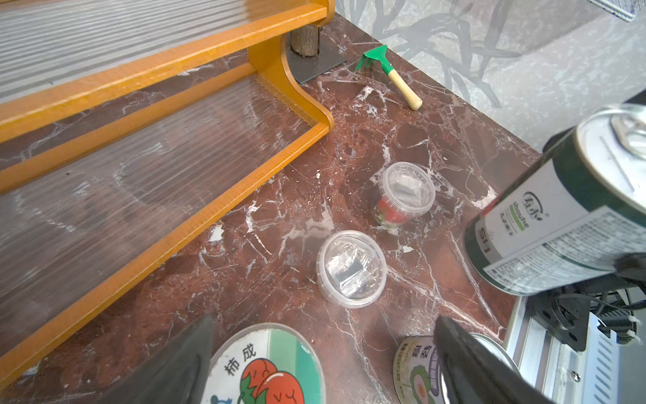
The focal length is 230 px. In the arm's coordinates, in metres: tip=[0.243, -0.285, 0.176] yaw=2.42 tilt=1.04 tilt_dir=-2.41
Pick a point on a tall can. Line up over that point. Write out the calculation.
Tall can: pixel (550, 236)
Where the gripper would land: (300, 338)
Offset right in the image ≈ 0.138 m
Offset up in the image ≈ 0.046 m
Image right, in the arm's axes = (cos(yaw), sin(yaw)) = (cos(2.42), sin(2.42)) = (-0.751, 0.661)
Image up, in the arm's axes = (-sin(yaw), cos(yaw)) = (-0.661, -0.751)
Move = offset right × image right + offset up × image up = 0.138 × (-0.751, 0.661) + 0.046 × (-0.661, -0.751) = (-0.134, 0.057) m
New position = tip + move = (0.243, -0.285) + (-0.134, 0.057) = (0.109, -0.228) m
Length of the move = √((-0.134)² + 0.057²) = 0.146 m
Lined up before moving (within 0.02 m)? 0.146 ≥ 0.02, so no
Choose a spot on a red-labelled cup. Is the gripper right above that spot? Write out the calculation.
Red-labelled cup: pixel (407, 188)
Where the gripper would land: (300, 338)
Offset right in the image ≈ 0.130 m
Offset up in the image ≈ 0.153 m
Image right, in the arm's axes = (cos(yaw), sin(yaw)) = (cos(2.42), sin(2.42)) = (-0.751, 0.661)
Image up, in the arm's axes = (-sin(yaw), cos(yaw)) = (-0.661, -0.751)
Move = offset right × image right + offset up × image up = 0.130 × (-0.751, 0.661) + 0.153 × (-0.661, -0.751) = (-0.199, -0.029) m
New position = tip + move = (0.243, -0.285) + (-0.199, -0.029) = (0.044, -0.314) m
Length of the move = √((-0.199)² + (-0.029)²) = 0.201 m
Lined up (within 0.02 m)? 0.201 ≥ 0.02, so no
